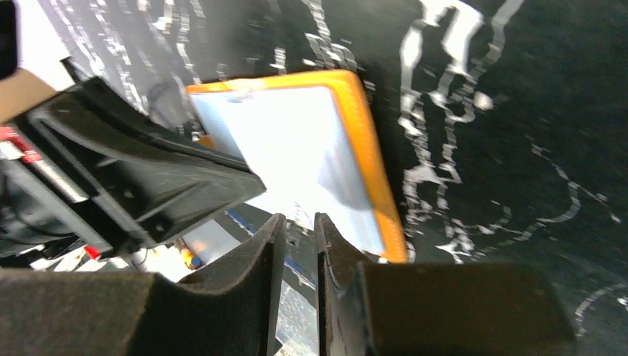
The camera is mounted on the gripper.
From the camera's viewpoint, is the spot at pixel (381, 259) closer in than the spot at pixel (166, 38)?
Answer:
yes
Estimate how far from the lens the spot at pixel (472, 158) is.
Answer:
about 10.7 centimetres
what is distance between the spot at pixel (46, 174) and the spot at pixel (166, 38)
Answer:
about 11.5 centimetres
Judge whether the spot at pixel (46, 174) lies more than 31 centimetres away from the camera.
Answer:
no
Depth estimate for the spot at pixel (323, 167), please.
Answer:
about 15.4 centimetres
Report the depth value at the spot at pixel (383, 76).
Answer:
about 11.4 centimetres
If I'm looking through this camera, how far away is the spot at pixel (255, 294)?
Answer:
about 8.8 centimetres
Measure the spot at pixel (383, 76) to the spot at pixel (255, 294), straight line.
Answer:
about 8.3 centimetres
